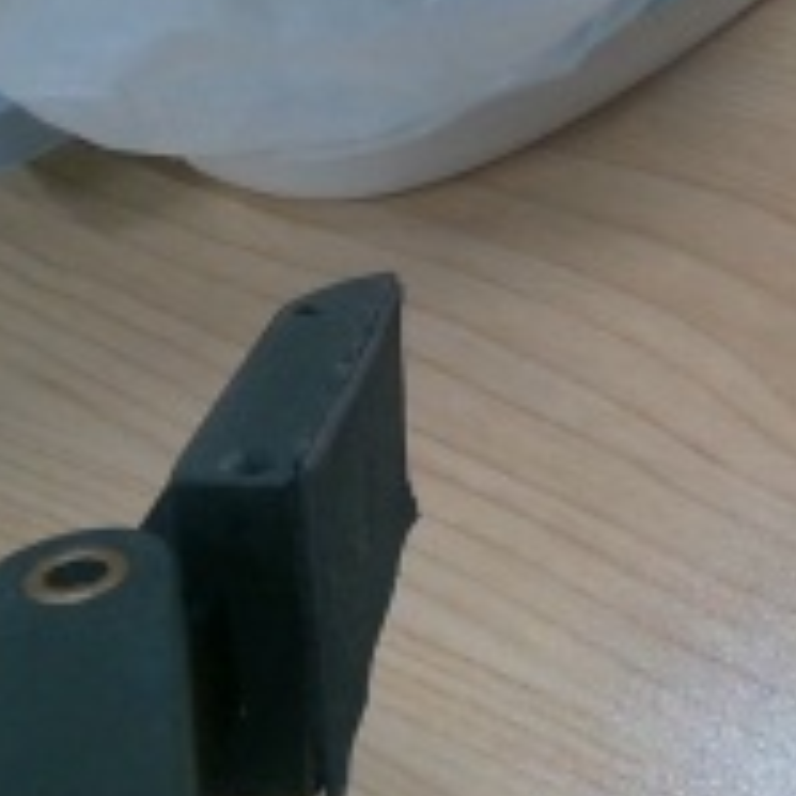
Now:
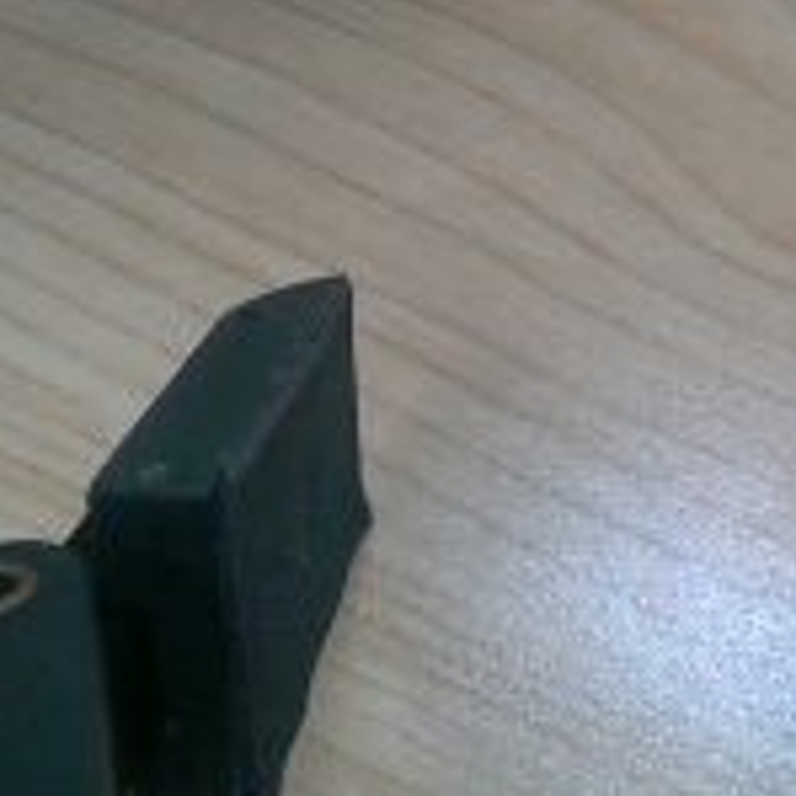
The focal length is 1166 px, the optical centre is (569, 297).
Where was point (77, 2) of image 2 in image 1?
[321, 276]
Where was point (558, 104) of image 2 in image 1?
[679, 343]
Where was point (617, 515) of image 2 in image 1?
[726, 660]
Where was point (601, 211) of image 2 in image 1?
[712, 425]
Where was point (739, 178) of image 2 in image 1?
out of view
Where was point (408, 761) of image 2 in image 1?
out of view
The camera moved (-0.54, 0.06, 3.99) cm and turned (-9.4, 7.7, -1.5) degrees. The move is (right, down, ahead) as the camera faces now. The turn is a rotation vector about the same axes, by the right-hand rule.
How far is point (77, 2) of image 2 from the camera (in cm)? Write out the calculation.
Same point in image 1: (321, 276)
Lens distortion: small
Without the rotation = (321, 276) rotated by (9.4, -7.7, 1.5) degrees = (148, 68)
Parallax in x = 148 - 77 = 71 px
Pixels from centre = 148 - 569 = -421 px
Depth = (focal length * move right - pixels from centre * move ahead) / parallax = (1166 * (-0.54) - (-421) * 3.99) / 71 = (-629.64 - (-1679.79)) / 71 = 1050.15 / 71 = 14.8 cm
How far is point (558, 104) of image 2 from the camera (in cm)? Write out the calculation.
Same point in image 1: (679, 343)
Lens distortion: small
Without the rotation = (679, 343) rotated by (9.4, -7.7, 1.5) degrees = (523, 152)
Parallax in y = 152 - 104 = 48 px
Pixels from centre = 152 - 297 = -145 px
Depth = (focal length * move down - pixels from centre * move ahead) / parallax = (1166 * 0.06 - (-145) * 3.99) / 48 = (69.96 - (-578.55)) / 48 = 648.51 / 48 = 13.5 cm
